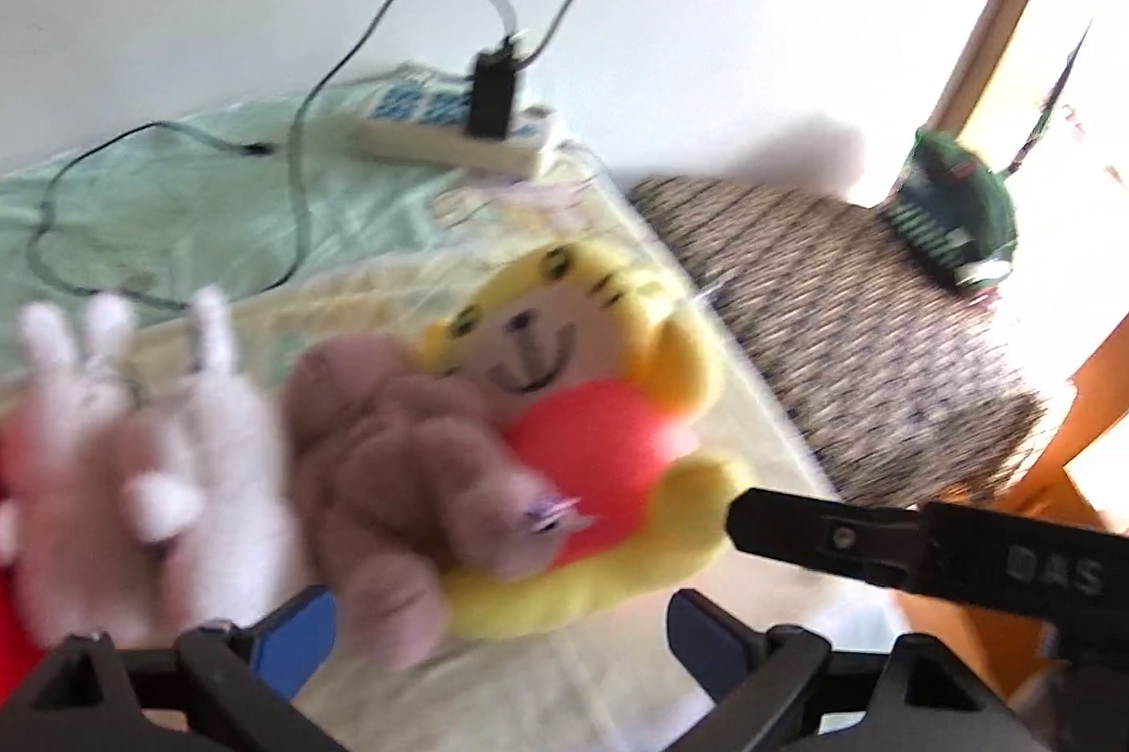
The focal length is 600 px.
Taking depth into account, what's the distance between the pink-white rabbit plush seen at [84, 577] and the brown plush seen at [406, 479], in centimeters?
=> About 14.3 centimeters
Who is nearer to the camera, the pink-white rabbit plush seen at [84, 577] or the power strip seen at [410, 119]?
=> The pink-white rabbit plush
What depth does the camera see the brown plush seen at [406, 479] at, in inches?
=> About 8.7 inches
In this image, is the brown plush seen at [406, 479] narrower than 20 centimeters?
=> Yep
